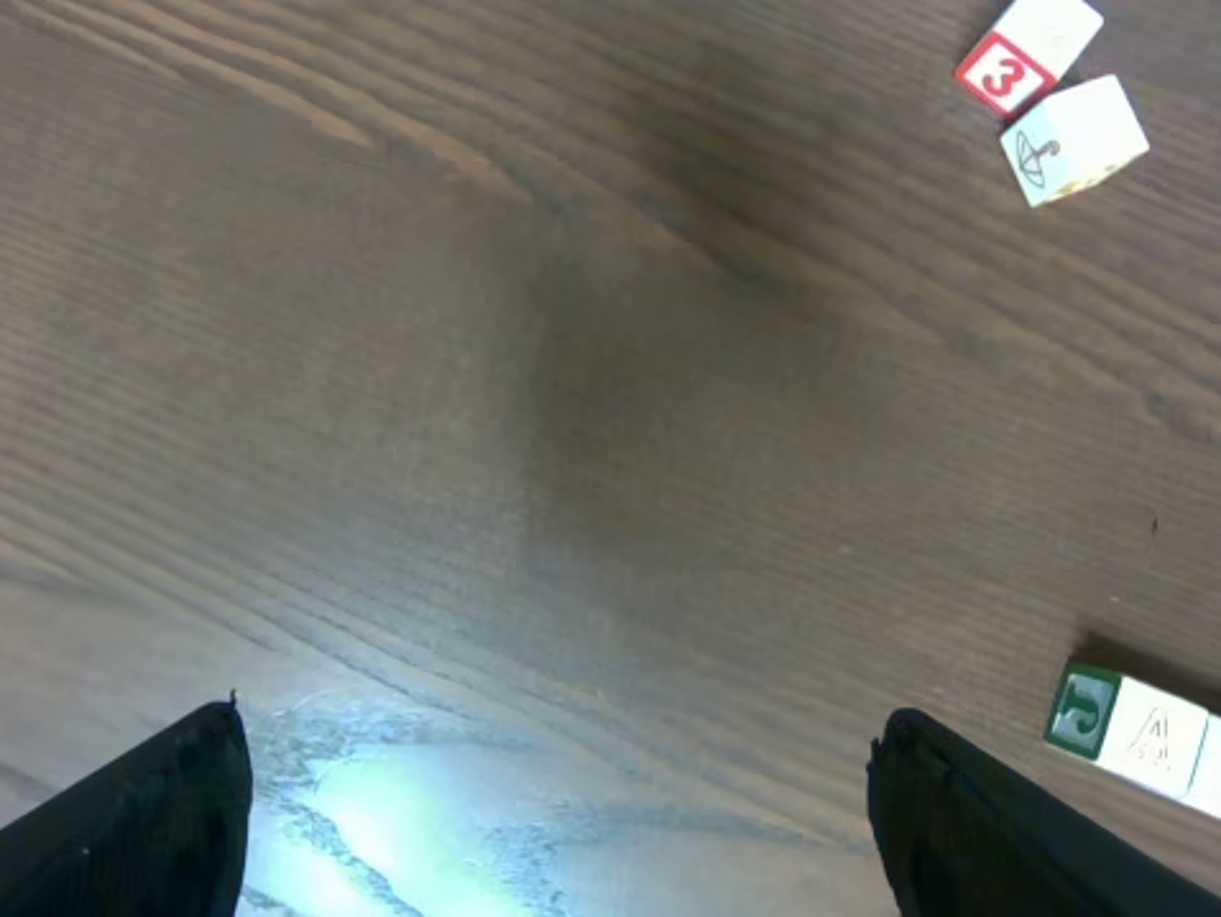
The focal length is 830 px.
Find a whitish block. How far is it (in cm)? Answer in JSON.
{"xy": [1076, 139], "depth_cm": 28.6}
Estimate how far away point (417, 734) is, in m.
0.283
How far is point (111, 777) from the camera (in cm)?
7.4
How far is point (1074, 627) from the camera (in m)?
0.296
